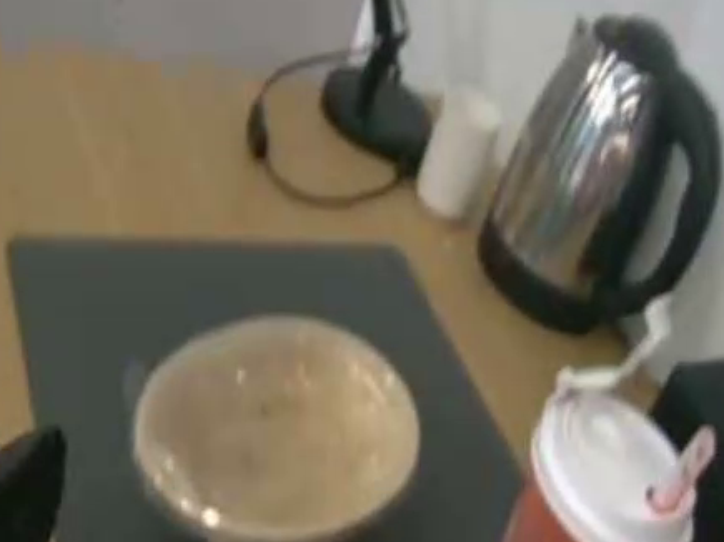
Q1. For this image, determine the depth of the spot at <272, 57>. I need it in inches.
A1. 57.6 inches, roughly.

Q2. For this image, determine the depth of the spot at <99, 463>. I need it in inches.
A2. 21.1 inches, roughly.

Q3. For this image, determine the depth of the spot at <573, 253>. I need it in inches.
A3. 33.3 inches, roughly.

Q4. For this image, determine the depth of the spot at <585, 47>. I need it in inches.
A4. 32.6 inches, roughly.

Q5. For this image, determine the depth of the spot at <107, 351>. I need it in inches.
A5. 24.2 inches, roughly.

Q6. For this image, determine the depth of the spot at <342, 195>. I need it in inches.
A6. 35.5 inches, roughly.

